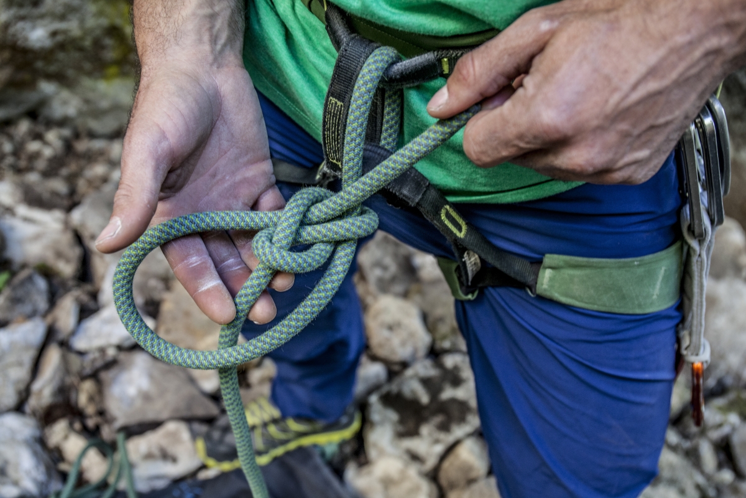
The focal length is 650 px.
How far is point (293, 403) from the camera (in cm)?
80.6
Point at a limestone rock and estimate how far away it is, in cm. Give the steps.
Location: (422, 411)
Endpoints: (368, 457), (470, 371)
Apparent span = √((470 − 368)² + (457 − 371)²) = 133 px
True span ≈ 17.3 cm
Distance from the camera = focal length × true span / apparent span = 650 × 17.3 / 133 = 84.5 cm
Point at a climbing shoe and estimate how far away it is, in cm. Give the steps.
Location: (272, 434)
Endpoints: (194, 445), (360, 421)
Apparent span = √((360 − 194)² + (445 − 421)²) = 168 px
True span ≈ 21.2 cm
Distance from the camera = focal length × true span / apparent span = 650 × 21.2 / 168 = 82.0 cm
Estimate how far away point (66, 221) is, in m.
1.06
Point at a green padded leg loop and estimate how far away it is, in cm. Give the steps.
Location: (614, 281)
Endpoints: (536, 284), (679, 280)
Apparent span = √((679 − 536)² + (284 − 280)²) = 143 px
True span ≈ 11.3 cm
Distance from the camera = focal length × true span / apparent span = 650 × 11.3 / 143 = 51.4 cm
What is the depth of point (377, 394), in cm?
87.4
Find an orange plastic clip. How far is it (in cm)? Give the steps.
Location: (697, 393)
Endpoints: (697, 361), (698, 426)
Apparent span = √((698 − 697)² + (426 − 361)²) = 65 px
True span ≈ 5.7 cm
Distance from the camera = focal length × true span / apparent span = 650 × 5.7 / 65 = 57.0 cm
